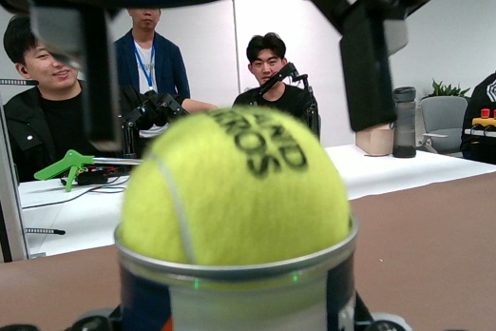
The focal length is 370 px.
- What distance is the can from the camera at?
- Approximately 88 mm
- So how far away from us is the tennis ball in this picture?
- Approximately 88 mm
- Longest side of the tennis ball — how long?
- Approximately 60 mm
